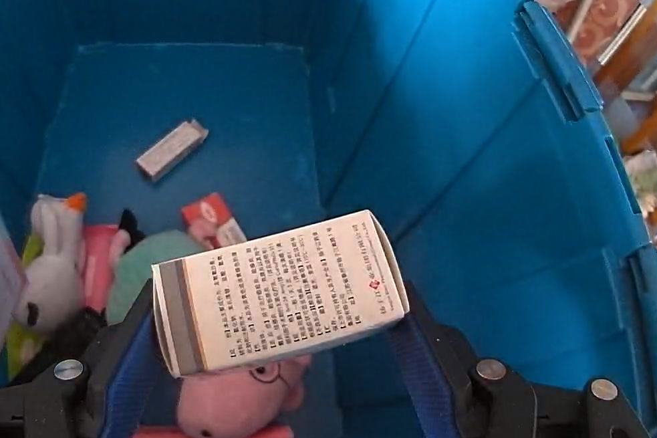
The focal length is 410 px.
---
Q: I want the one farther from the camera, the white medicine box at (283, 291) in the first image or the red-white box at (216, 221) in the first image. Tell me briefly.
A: The red-white box is deeper.
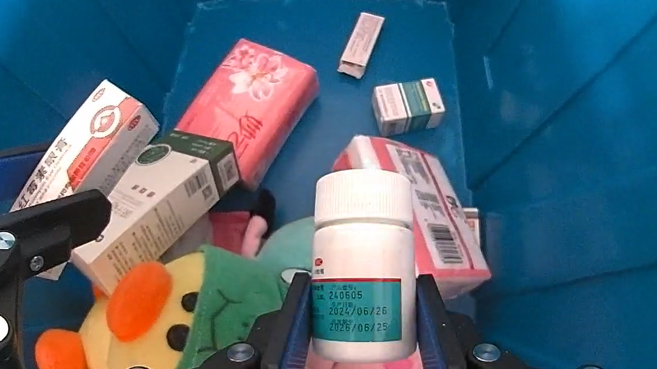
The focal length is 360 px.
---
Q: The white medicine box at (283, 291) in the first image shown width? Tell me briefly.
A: Looks like 3.0 cm.
